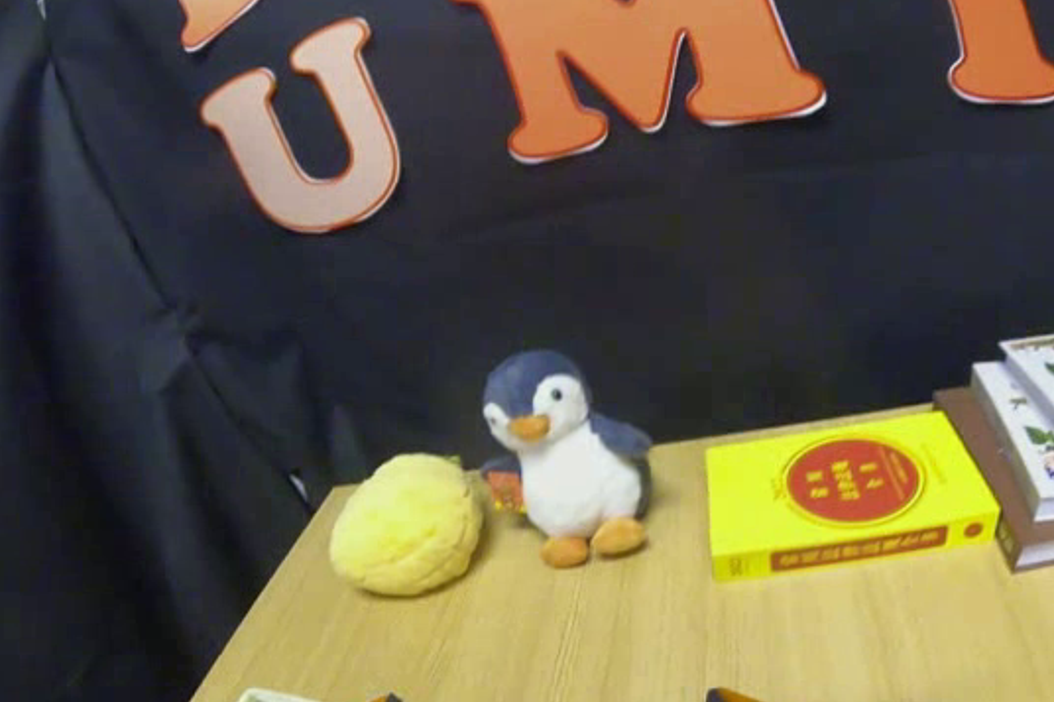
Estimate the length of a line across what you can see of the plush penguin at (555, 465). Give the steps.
True size ≈ 13.8 cm
Edges: (512, 494), (622, 421)
Size in pixels = sqrt((622 - 512)^2 + (494 - 421)^2) = 132 px
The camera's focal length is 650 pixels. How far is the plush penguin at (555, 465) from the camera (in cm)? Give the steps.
Depth = focal length * true size / size in pixels = 650 * 13.8 / 132 = 68.0 cm
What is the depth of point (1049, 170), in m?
0.514
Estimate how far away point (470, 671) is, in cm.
55.6
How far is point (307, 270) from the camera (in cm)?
91.5
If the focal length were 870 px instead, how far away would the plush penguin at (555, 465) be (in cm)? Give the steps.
Depth = focal length * true size / size in pixels = 870 * 13.8 / 132 = 91.0 cm
